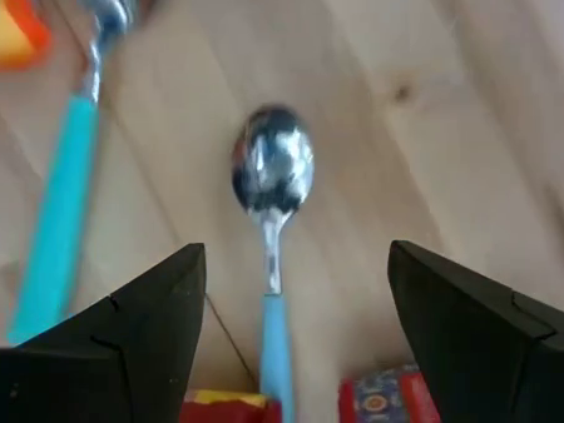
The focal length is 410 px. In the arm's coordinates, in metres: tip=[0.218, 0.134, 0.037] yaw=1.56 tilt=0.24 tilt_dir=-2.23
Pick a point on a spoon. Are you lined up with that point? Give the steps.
Spoon: at (273, 154)
Going straight down, the gripper lands at: (320, 215)
Error right in the picture ≈ -0.017 m
Error up in the picture ≈ 0.024 m
Picture right, in the arm's axes = (cos(yaw), sin(yaw)) = (cos(1.56), sin(1.56)) = (0.011, 1.000)
Picture up, in the arm's axes = (-sin(yaw), cos(yaw)) = (-1.000, 0.011)
Move = error right × picture right + error up × picture up = -0.017 × (0.011, 1.000) + 0.024 × (-1.000, 0.011) = (-0.024, -0.017) m
New position = tip + move = (0.218, 0.134) + (-0.024, -0.017) = (0.194, 0.117) m
Distance to move = √((-0.024)² + (-0.017)²) = 0.029 m
Lined up (within 0.02 m)? 0.029 ≥ 0.02, so no
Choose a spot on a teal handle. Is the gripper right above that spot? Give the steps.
Teal handle: at (48, 284)
Going straight down, the gripper lands at: (320, 215)
Error right in the picture ≈ -0.111 m
Error up in the picture ≈ -0.032 m
Picture right, in the arm's axes = (cos(yaw), sin(yaw)) = (cos(1.56), sin(1.56)) = (0.011, 1.000)
Picture up, in the arm's axes = (-sin(yaw), cos(yaw)) = (-1.000, 0.011)
Move = error right × picture right + error up × picture up = -0.111 × (0.011, 1.000) + (-0.032) × (-1.000, 0.011) = (0.031, -0.111) m
New position = tip + move = (0.218, 0.134) + (0.031, -0.111) = (0.249, 0.023) m
Distance to move = √(0.031² + (-0.111)²) = 0.115 m
Lined up (within 0.02 m)? 0.115 ≥ 0.02, so no
